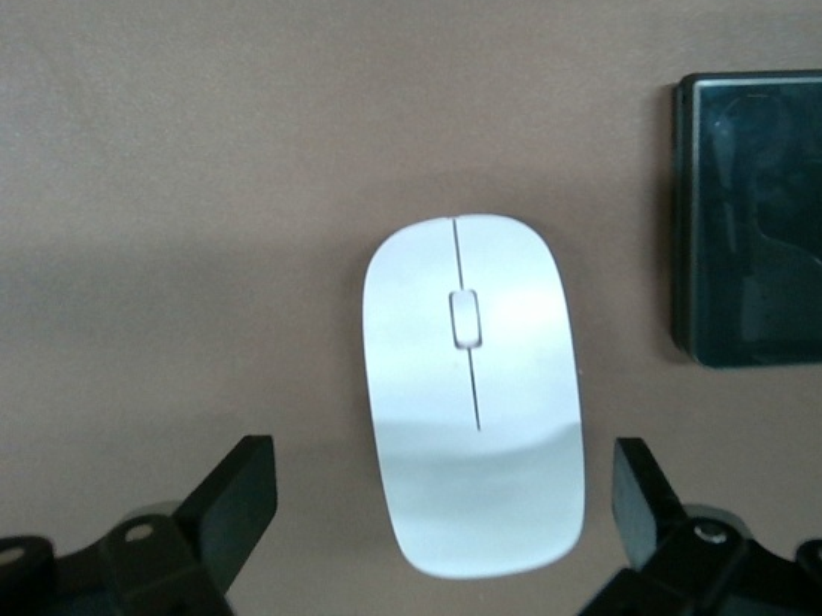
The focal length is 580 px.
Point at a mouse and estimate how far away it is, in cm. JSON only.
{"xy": [466, 316], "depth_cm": 15.1}
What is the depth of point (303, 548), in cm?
18.2
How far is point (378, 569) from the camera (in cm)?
18.4
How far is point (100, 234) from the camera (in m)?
0.165
